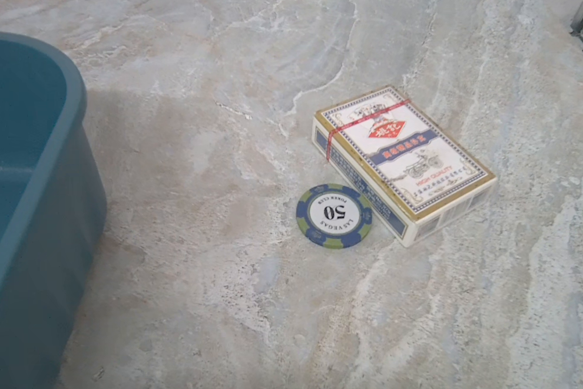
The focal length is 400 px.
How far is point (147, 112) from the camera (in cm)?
24.6
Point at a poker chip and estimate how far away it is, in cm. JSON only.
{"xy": [331, 212], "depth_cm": 20.8}
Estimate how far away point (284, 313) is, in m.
0.178
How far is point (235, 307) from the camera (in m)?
0.178
